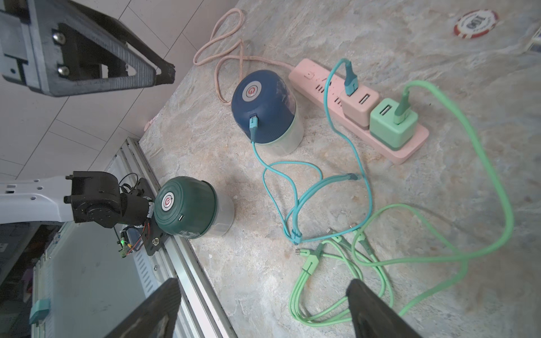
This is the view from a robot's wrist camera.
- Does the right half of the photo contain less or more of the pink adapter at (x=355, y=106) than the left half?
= more
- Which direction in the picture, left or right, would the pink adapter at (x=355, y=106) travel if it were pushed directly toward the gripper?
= left
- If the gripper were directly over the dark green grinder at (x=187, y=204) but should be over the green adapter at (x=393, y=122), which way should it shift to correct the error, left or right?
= right
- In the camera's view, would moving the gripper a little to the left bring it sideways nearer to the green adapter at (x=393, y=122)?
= no
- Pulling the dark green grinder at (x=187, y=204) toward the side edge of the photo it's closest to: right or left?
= left
